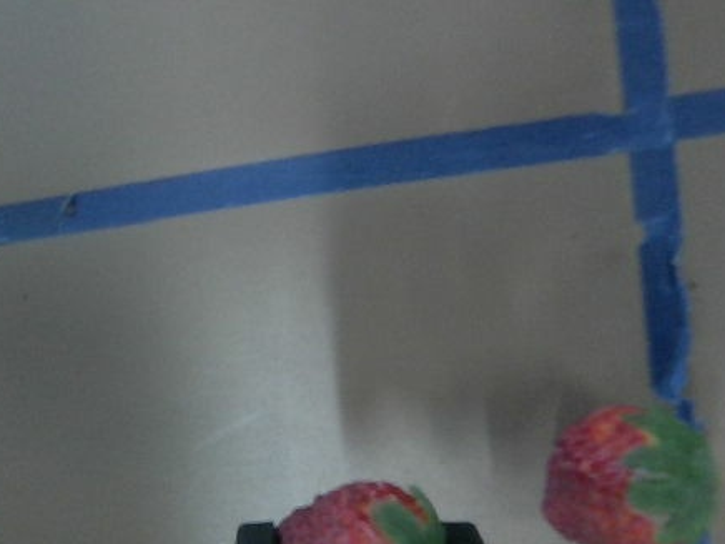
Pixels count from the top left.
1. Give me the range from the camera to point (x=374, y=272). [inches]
7.2
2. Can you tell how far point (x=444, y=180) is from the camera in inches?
7.1
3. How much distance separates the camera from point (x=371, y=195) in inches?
7.2
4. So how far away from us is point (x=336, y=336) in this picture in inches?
7.3
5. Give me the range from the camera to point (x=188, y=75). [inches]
7.2
